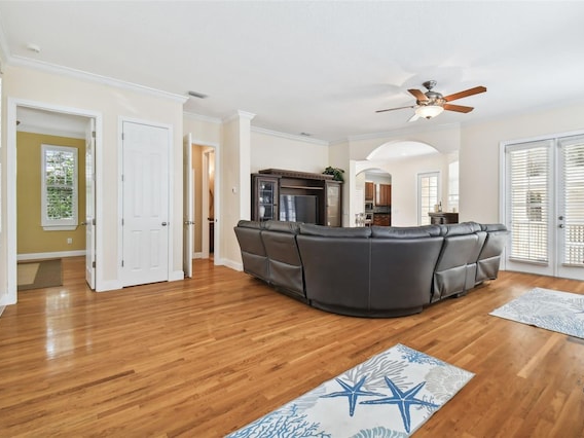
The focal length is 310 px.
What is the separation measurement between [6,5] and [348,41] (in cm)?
301

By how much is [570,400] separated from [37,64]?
5766mm

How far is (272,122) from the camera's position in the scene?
241 inches

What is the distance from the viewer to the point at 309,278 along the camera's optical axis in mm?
3340

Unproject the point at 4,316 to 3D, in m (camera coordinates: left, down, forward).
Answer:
(2.91, 0.99, 3.25)

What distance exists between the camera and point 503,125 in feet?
17.4

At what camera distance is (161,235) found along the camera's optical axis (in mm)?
4647

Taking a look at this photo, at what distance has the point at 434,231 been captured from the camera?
3.03 metres

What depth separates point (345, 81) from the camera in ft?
13.3

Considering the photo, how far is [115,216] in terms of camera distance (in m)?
4.28

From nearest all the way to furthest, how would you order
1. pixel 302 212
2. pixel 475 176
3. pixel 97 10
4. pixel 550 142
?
pixel 97 10, pixel 550 142, pixel 475 176, pixel 302 212

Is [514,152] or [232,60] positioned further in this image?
[514,152]

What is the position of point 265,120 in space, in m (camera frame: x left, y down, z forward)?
(0.50, -1.91, 5.99)

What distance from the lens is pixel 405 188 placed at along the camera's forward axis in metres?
9.97

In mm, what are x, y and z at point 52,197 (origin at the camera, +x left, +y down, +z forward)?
(5362, -474, 7160)

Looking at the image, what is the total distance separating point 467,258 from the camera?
3555 mm

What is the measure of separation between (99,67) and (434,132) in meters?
5.71

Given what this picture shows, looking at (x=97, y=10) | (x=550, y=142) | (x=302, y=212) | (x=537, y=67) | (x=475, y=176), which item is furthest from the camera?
(x=302, y=212)

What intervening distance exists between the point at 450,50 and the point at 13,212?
517 centimetres

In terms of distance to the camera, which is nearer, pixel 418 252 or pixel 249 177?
pixel 418 252

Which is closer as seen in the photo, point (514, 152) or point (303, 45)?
point (303, 45)

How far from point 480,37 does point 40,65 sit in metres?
4.85

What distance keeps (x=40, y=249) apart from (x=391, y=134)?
8187 millimetres
